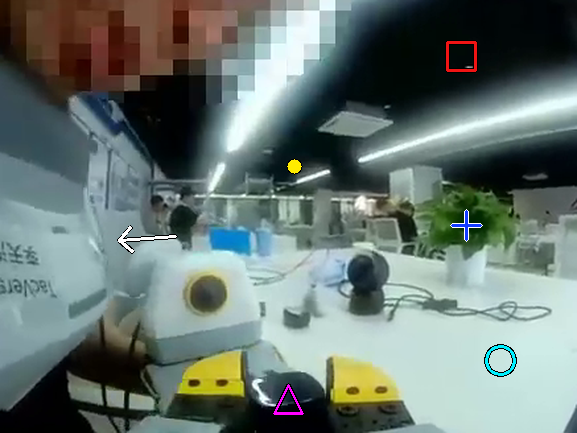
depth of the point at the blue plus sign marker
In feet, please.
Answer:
Its depth is about 2.4 ft.
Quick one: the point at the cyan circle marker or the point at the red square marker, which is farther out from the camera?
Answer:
The point at the red square marker, I'd say.
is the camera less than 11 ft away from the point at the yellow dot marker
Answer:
No.
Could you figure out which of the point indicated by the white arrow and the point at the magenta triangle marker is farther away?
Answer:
My answer is the point indicated by the white arrow.
